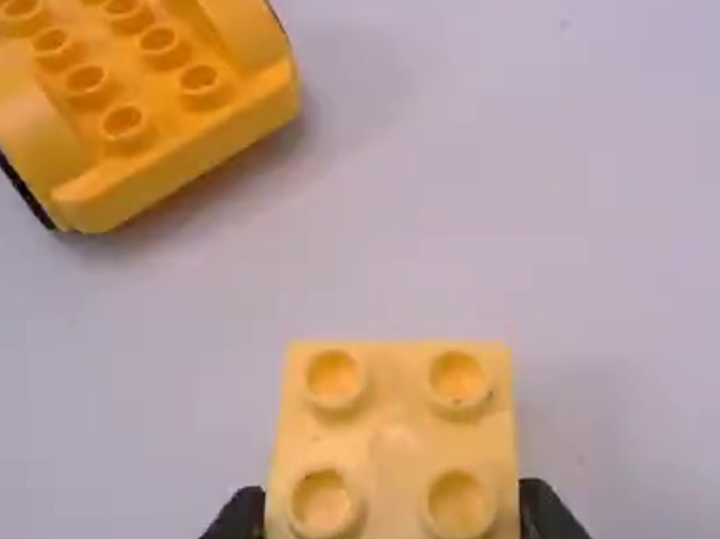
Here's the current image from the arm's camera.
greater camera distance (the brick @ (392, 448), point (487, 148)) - point (487, 148)
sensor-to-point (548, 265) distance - 5.0 inches
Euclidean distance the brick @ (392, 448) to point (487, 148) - 3.0 inches
